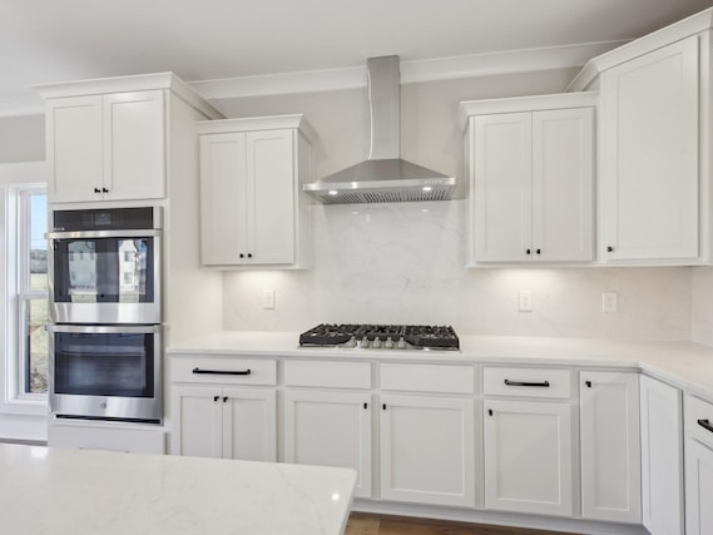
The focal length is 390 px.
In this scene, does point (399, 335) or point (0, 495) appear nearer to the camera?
point (0, 495)

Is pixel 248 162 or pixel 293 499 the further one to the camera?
pixel 248 162

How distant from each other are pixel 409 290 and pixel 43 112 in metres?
3.31

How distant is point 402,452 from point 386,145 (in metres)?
1.89

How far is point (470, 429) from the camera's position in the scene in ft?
6.70

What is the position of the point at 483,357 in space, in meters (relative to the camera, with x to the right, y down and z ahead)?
(0.66, 0.47, 2.03)

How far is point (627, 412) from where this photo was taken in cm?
190

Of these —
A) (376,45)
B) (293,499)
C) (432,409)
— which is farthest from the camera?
(376,45)

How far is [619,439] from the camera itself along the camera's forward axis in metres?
1.91

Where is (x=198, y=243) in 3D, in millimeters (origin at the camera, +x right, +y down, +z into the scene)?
(-1057, -160, 2634)

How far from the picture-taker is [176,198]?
7.85 ft

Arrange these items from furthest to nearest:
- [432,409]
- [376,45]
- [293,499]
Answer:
1. [376,45]
2. [432,409]
3. [293,499]

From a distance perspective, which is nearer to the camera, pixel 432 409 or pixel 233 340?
pixel 432 409

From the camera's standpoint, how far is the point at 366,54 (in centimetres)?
257

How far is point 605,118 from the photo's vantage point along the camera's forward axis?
2.11 metres

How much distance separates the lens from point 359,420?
215 cm

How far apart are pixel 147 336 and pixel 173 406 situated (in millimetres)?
441

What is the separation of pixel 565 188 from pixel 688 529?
65.4 inches

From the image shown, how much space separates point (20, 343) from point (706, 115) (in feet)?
15.8

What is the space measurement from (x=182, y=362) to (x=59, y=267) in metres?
0.96

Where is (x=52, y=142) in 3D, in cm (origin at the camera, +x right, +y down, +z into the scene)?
(-187, -77, 242)

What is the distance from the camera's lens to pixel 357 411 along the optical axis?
2151mm

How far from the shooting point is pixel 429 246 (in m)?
2.71
